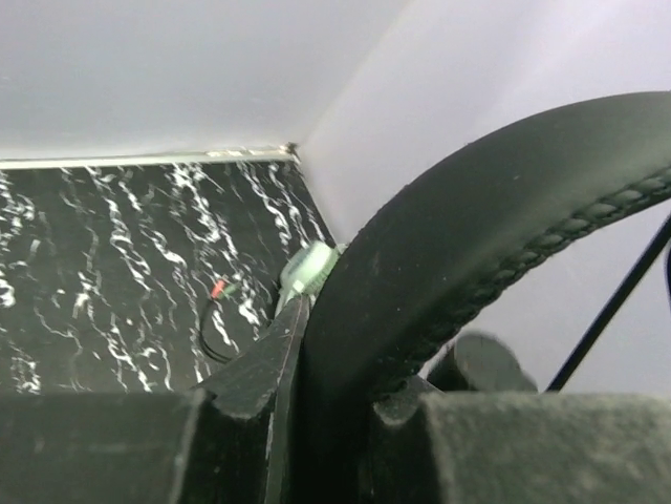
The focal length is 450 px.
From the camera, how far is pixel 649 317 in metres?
0.549

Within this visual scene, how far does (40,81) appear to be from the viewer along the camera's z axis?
0.560 m

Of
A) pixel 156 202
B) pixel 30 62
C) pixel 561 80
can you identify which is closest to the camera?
pixel 30 62

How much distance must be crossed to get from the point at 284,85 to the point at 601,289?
0.583 metres

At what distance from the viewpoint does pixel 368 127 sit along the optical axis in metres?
0.830

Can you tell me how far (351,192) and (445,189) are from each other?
2.669ft

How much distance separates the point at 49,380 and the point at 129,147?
1.250ft

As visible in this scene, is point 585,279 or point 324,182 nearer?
point 585,279

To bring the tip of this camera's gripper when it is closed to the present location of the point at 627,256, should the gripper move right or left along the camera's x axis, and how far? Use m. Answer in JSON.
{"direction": "right", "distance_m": 0.364}

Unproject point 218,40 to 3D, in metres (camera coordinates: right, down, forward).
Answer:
(-0.166, -0.300, 0.642)

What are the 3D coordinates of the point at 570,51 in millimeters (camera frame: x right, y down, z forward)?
(297, -252, 571)

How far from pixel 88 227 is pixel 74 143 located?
0.138 m

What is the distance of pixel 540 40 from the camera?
23.45 inches

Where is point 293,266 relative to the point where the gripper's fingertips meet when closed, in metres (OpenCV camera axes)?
(-0.065, 0.004, 0.586)

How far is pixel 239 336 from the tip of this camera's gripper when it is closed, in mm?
547

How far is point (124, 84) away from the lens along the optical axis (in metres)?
0.627

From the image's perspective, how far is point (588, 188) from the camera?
6.5 cm

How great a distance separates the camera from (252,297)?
0.713 m

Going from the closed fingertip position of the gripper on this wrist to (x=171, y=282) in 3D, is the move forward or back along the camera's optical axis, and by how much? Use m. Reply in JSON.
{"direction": "forward", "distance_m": 0.503}

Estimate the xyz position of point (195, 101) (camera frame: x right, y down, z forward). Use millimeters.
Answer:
(-223, -239, 718)

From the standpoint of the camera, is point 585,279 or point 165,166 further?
point 165,166

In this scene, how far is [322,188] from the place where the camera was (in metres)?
0.939

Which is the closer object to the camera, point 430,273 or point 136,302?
point 430,273

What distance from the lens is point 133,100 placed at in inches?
25.79

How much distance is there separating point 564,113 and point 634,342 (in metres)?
0.608

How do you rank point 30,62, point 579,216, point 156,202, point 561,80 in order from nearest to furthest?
point 579,216 < point 30,62 < point 561,80 < point 156,202

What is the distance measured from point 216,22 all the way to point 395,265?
64.8cm
